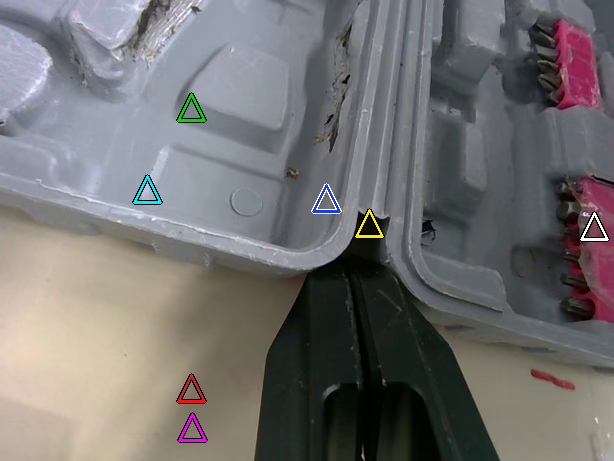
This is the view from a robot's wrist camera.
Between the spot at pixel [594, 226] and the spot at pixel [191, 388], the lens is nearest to the spot at pixel [191, 388].
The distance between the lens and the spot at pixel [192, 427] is 8.4 centimeters.
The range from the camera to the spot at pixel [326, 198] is 8.9 centimeters.
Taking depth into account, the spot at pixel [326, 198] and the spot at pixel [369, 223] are 1.2 centimeters apart.
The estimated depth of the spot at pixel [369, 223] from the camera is 8.7 centimeters.
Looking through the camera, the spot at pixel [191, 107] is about 10.3 centimeters away.
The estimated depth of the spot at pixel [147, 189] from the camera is 9.6 centimeters.
